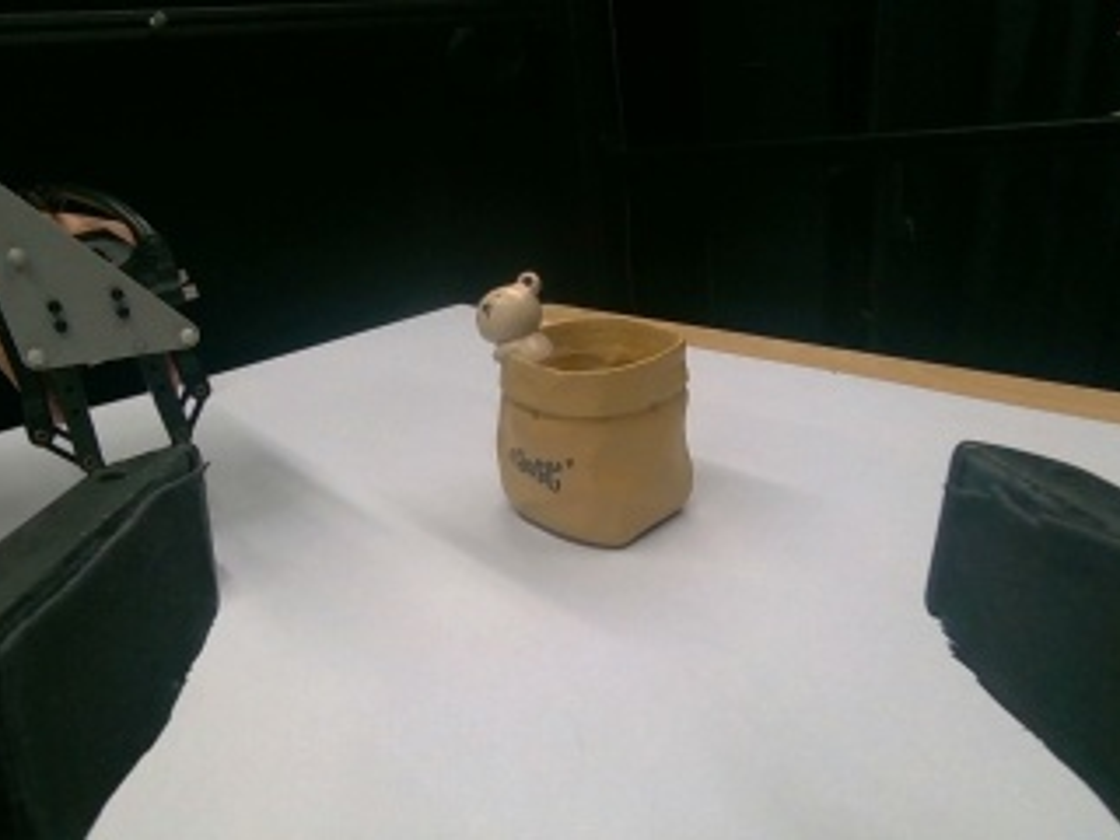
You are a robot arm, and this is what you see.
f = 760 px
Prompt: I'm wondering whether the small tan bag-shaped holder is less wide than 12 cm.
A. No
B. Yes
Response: B

